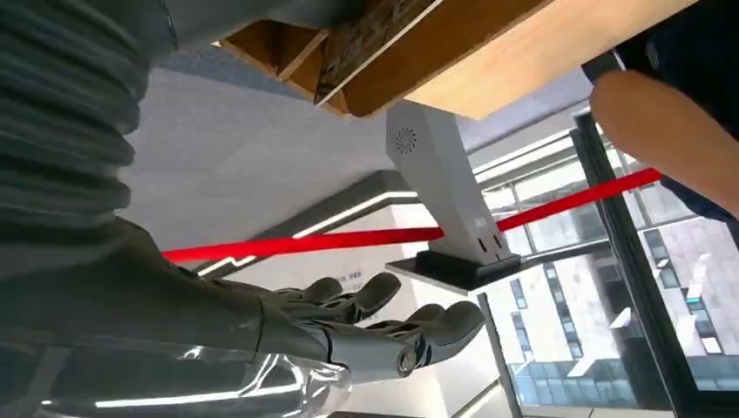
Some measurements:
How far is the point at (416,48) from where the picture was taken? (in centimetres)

13.3 centimetres

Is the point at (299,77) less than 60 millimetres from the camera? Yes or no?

no

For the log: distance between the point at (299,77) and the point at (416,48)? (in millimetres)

44 millimetres

